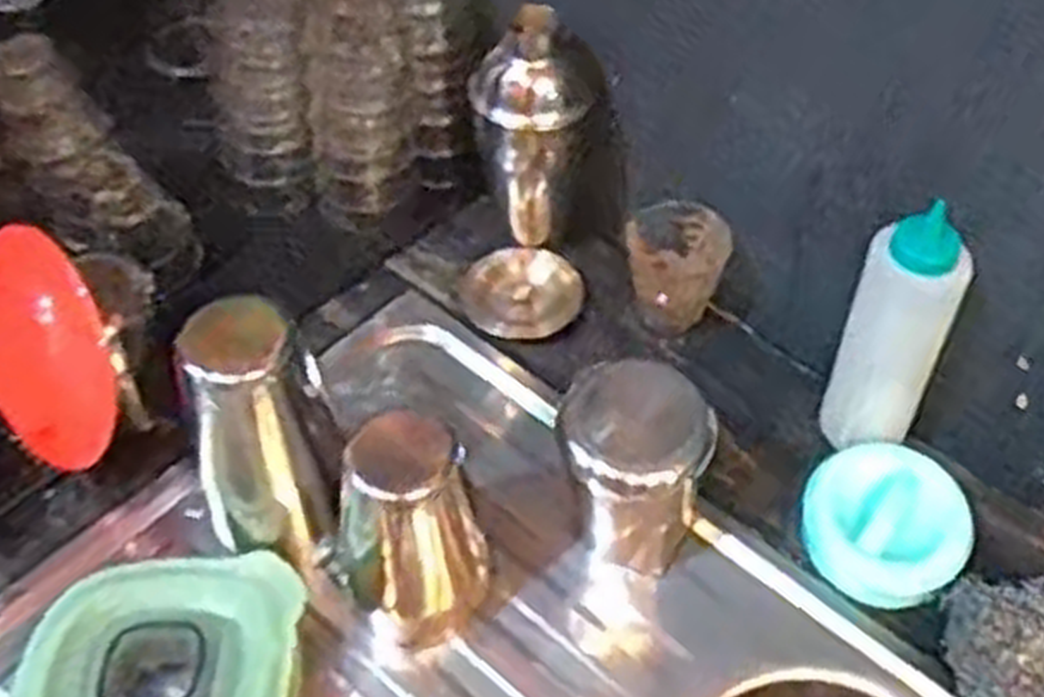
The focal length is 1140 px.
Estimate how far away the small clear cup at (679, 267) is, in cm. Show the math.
Edges: (679, 199), (679, 336)
Actual size ~ 10.0 cm
Size in pixels = 336 - 199 = 137 px
Distance from the camera = focal length * actual size / size in pixels = 1140 * 10.0 / 137 = 83.2 cm
